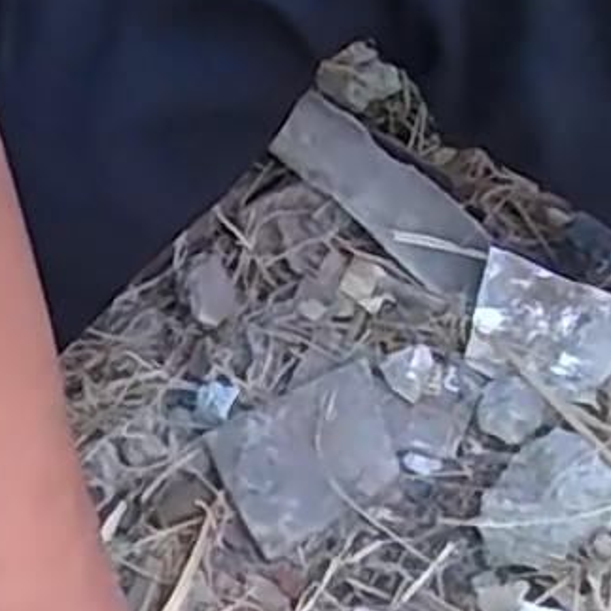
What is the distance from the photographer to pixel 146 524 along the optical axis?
0.430m

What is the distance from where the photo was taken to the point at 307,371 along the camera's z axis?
47.0cm

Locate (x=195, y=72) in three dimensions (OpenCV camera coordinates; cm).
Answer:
(-3.3, -7.1, 33.4)

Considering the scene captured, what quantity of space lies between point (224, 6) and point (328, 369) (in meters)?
0.185

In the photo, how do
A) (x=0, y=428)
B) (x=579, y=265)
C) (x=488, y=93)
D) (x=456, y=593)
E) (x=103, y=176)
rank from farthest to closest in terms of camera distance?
(x=579, y=265)
(x=456, y=593)
(x=488, y=93)
(x=103, y=176)
(x=0, y=428)

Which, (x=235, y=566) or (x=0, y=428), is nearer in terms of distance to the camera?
(x=0, y=428)

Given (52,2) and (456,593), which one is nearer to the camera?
(52,2)

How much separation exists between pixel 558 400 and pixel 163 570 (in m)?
0.171

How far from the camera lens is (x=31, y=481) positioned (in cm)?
31.2

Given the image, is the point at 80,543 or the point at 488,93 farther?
the point at 488,93

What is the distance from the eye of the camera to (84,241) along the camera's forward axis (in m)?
0.346

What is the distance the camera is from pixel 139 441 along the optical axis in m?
0.442

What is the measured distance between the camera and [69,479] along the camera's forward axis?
0.320 meters

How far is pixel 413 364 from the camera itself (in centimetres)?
45.2

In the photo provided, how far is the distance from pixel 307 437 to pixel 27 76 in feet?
0.603

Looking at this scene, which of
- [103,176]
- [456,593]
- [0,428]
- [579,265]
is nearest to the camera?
[0,428]

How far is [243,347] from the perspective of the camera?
0.474 meters

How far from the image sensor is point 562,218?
0.516m

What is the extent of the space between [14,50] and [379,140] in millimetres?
228

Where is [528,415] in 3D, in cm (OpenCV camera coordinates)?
(9.0, 4.4, 44.2)

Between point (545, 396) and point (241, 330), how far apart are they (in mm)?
132

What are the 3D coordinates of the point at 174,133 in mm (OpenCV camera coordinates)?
(-40, -53, 340)

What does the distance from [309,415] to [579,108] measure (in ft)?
0.539
